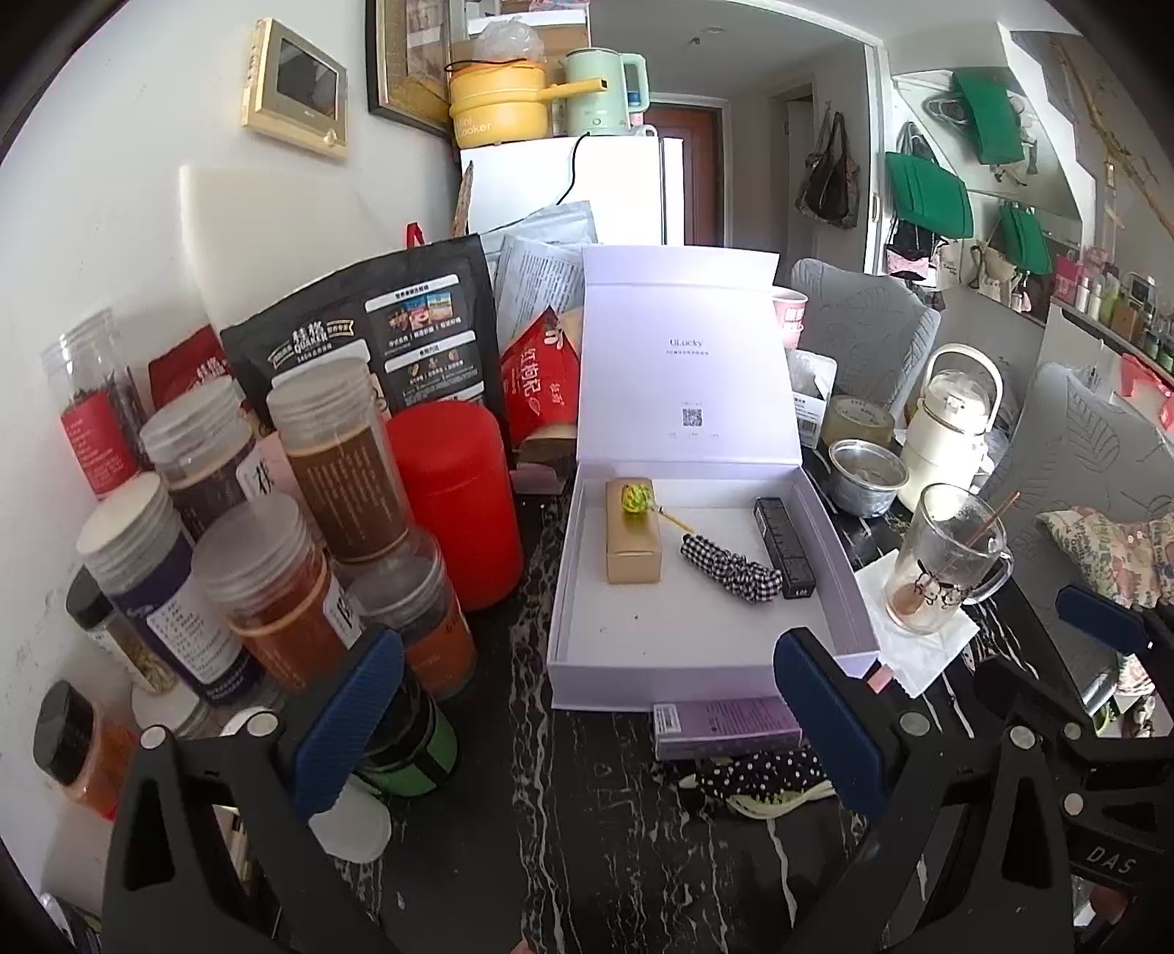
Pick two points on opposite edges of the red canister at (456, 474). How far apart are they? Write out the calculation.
True size ≈ 16.7 cm
Endpoints: (433, 402), (498, 600)
Apparent size = √((498 − 433)² + (600 − 402)²) = 208 px
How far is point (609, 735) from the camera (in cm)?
27.2
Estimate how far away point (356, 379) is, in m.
0.198
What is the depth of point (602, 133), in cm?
77.6
